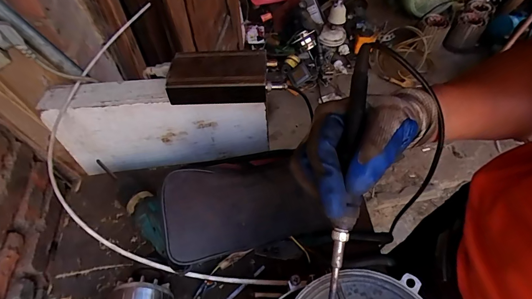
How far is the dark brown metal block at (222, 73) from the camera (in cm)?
47.7
